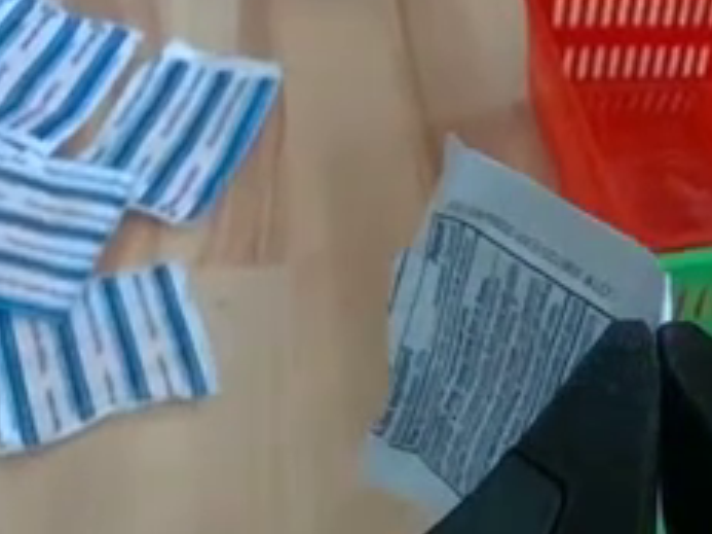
pixel (146, 146) depth (m) ... 0.39
pixel (1, 162) distance from viewpoint (m) ... 0.37
dist pixel (146, 146) to pixel (171, 294) (m) ... 0.07
pixel (171, 294) camera depth (m) ... 0.35
camera-nearest of pixel (81, 378) and pixel (503, 152) ... pixel (81, 378)
3D dist pixel (399, 532) to pixel (171, 353) (m) ... 0.09
pixel (171, 353) z distance from camera (m) ... 0.33
distance camera to pixel (399, 532) (m) ... 0.29
